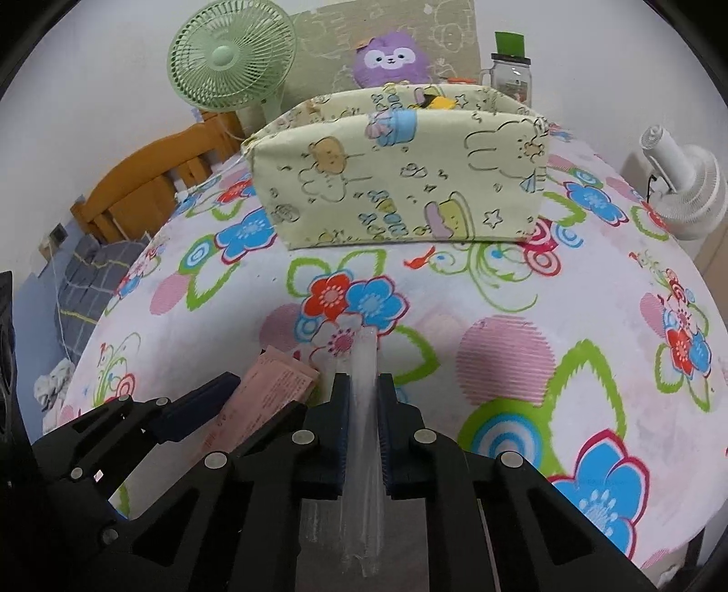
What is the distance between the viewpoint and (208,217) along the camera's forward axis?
30.9 centimetres

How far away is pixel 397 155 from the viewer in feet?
0.469

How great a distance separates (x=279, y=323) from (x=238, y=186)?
0.972 feet

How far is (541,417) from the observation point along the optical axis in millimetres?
112

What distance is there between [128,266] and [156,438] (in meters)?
0.897

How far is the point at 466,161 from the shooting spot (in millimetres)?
139

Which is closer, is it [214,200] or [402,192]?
[402,192]

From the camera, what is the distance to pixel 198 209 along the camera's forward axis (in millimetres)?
348

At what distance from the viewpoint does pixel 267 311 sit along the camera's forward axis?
0.620 ft

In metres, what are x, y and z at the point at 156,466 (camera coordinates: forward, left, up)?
(0.128, 0.136, -0.102)

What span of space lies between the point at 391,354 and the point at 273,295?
9.9 cm

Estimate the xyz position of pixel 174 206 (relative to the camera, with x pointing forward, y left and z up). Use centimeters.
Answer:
(69.6, 59.3, 33.3)

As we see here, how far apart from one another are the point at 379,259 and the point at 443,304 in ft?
0.192

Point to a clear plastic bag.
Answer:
(364, 456)

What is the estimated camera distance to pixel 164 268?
0.866 ft

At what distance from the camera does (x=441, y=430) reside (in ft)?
0.397

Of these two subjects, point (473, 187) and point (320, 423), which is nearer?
point (320, 423)

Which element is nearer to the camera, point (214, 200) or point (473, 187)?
point (473, 187)
